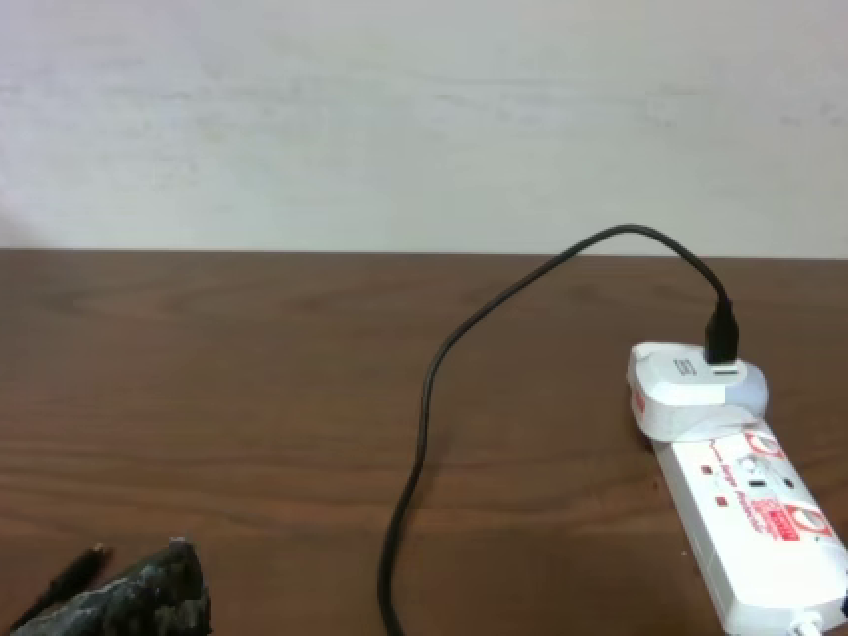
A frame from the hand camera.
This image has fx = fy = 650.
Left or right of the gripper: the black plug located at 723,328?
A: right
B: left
A
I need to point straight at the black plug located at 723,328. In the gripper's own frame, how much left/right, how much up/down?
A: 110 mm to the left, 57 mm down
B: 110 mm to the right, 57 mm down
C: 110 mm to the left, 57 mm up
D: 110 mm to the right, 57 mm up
B
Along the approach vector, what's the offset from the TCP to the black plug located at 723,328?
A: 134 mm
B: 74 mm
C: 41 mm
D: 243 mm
D
